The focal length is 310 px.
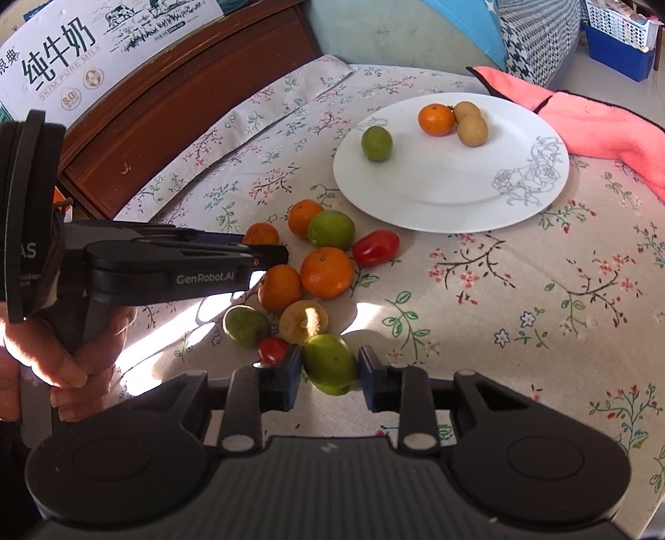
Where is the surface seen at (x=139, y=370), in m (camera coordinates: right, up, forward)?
(-0.167, -0.080, 0.229)

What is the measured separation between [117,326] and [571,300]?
264 mm

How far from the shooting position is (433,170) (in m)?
0.229

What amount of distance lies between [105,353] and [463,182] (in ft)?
0.870

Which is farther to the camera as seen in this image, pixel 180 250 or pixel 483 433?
pixel 180 250

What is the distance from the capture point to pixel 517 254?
171 millimetres

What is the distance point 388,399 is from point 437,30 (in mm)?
443

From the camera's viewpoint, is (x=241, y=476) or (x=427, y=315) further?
(x=427, y=315)

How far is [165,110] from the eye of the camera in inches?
12.80

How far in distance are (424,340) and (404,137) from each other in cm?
19.7

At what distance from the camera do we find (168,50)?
0.274 m

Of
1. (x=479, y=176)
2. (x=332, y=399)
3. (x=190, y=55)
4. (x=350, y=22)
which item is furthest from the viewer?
(x=350, y=22)

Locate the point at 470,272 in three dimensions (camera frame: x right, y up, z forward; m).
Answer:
(0.087, 0.005, 0.175)

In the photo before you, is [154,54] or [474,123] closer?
[474,123]

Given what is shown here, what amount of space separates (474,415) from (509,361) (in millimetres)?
101

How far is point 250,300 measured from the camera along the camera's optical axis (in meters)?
0.226

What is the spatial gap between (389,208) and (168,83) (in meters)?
0.342

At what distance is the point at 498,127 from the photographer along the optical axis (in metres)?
0.230

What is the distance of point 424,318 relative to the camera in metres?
0.172

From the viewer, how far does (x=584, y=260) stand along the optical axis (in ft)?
0.494

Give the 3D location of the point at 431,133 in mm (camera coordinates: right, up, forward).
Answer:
(94, 133, 248)

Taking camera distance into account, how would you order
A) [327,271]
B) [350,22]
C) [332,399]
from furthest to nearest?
[350,22], [327,271], [332,399]

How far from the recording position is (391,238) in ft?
0.628
